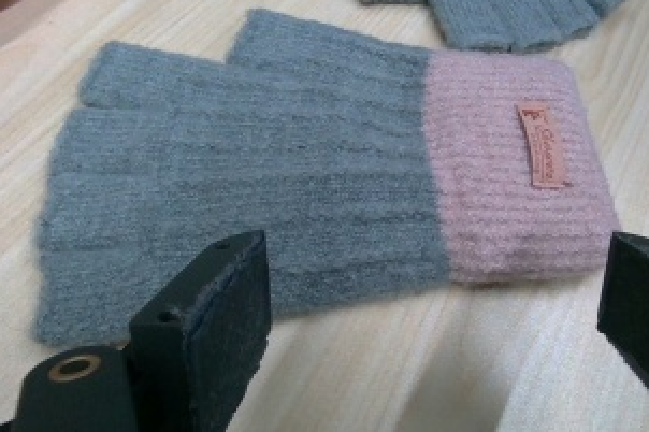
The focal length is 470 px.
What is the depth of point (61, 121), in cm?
13.8
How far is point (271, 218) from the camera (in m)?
0.134
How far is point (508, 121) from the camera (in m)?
0.158
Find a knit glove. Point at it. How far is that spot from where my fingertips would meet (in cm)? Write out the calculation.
Where the fingertips would meet: at (435, 261), depth ≈ 11.4 cm
Knit glove: at (342, 142), depth ≈ 14.8 cm
Forward = object depth − fingertip depth = 14.8 − 11.4 = 3.4 cm
Right of the fingertips ≈ -2.6 cm
Down from the fingertips ≈ -3.5 cm
Total distance = √(forward² + right² + down²) = √(3.4² + (-2.6)² + (-3.5)²) = 5.5 cm
